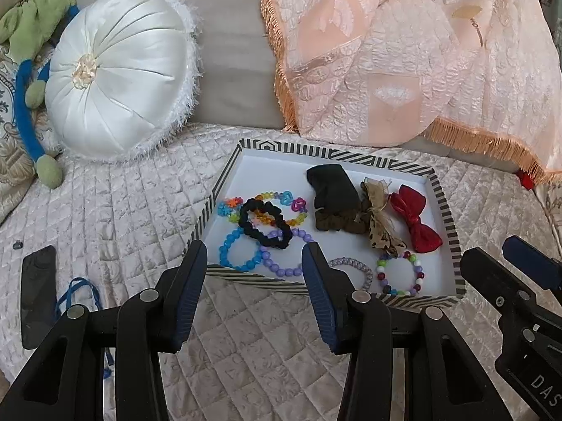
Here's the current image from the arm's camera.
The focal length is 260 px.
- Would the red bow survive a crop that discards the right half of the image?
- no
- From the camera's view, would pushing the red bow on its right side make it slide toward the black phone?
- yes
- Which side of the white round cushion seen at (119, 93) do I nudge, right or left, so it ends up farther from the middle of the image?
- right
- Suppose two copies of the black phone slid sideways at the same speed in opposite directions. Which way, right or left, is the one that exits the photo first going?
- left
